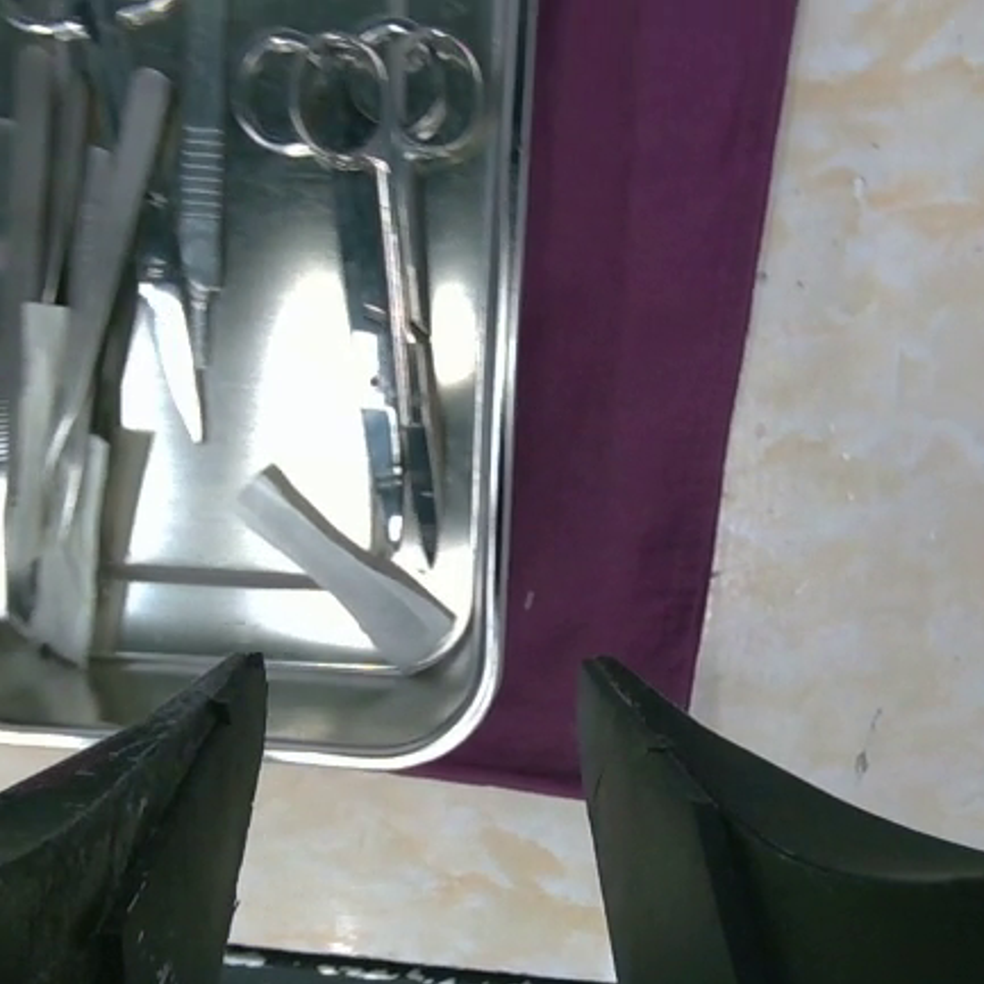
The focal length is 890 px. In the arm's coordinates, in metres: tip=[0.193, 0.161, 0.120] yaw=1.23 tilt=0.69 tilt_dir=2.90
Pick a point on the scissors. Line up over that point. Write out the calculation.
Scissors: pixel (382, 246)
Where the gripper would land: (457, 553)
Offset right in the picture: about -0.021 m
Offset up in the picture: about 0.083 m
Picture right, in the arm's axes = (cos(yaw), sin(yaw)) = (cos(1.23), sin(1.23)) = (0.334, 0.942)
Picture up, in the arm's axes = (-sin(yaw), cos(yaw)) = (-0.942, 0.334)
Move = offset right * picture right + offset up * picture up = -0.021 * (0.334, 0.942) + 0.083 * (-0.942, 0.334) = (-0.085, 0.008) m
New position = tip + move = (0.193, 0.161) + (-0.085, 0.008) = (0.108, 0.169) m
Distance to move = sqrt((-0.085)^2 + 0.008^2) = 0.085 m
Lined up before the move (within 0.02 m)? 0.085 >= 0.02, so no
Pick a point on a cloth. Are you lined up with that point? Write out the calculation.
Cloth: pixel (660, 89)
Where the gripper would land: (457, 553)
Offset right in the picture: about 0.050 m
Offset up in the picture: about 0.122 m
Picture right, in the arm's axes = (cos(yaw), sin(yaw)) = (cos(1.23), sin(1.23)) = (0.334, 0.942)
Picture up, in the arm's axes = (-sin(yaw), cos(yaw)) = (-0.942, 0.334)
Move = offset right * picture right + offset up * picture up = 0.050 * (0.334, 0.942) + 0.122 * (-0.942, 0.334) = (-0.098, 0.088) m
New position = tip + move = (0.193, 0.161) + (-0.098, 0.088) = (0.095, 0.249) m
Distance to move = sqrt((-0.098)^2 + 0.088^2) = 0.132 m
Lined up (within 0.02 m)? 0.132 >= 0.02, so no
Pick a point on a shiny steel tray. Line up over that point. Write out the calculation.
Shiny steel tray: pixel (196, 589)
Where the gripper would land: (457, 553)
Offset right in the picture: about -0.076 m
Offset up in the picture: about -0.013 m
Picture right, in the arm's axes = (cos(yaw), sin(yaw)) = (cos(1.23), sin(1.23)) = (0.334, 0.942)
Picture up, in the arm's axes = (-sin(yaw), cos(yaw)) = (-0.942, 0.334)
Move = offset right * picture right + offset up * picture up = -0.076 * (0.334, 0.942) + (-0.013) * (-0.942, 0.334) = (-0.013, -0.076) m
New position = tip + move = (0.193, 0.161) + (-0.013, -0.076) = (0.180, 0.085) m
Distance to move = sqrt((-0.013)^2 + (-0.076)^2) = 0.077 m
Lined up before the move (within 0.02 m)? 0.077 >= 0.02, so no
